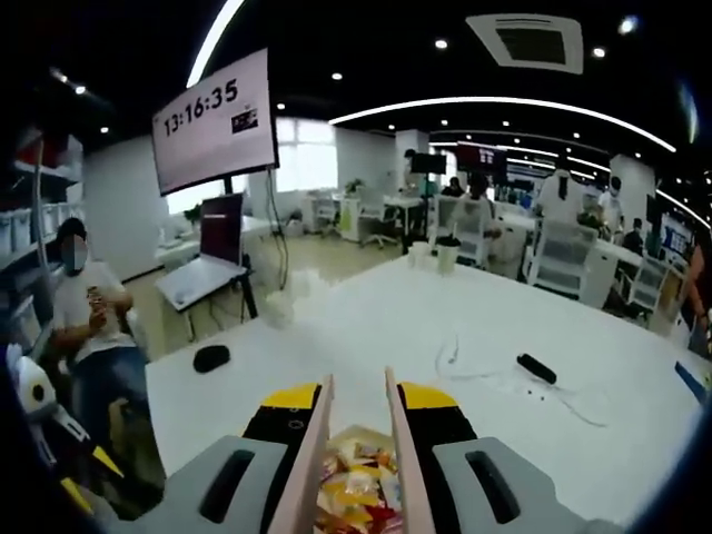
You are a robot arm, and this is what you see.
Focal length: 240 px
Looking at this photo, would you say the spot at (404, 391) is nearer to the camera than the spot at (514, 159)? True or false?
True
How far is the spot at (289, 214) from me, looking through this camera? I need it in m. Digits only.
4.84
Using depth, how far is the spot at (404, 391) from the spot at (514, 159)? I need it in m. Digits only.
6.74
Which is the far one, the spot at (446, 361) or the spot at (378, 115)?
spot at (378, 115)
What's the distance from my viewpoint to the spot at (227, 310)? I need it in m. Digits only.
2.10
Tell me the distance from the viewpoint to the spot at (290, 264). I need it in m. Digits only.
3.27
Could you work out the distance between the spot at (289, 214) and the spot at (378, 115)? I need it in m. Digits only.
3.21
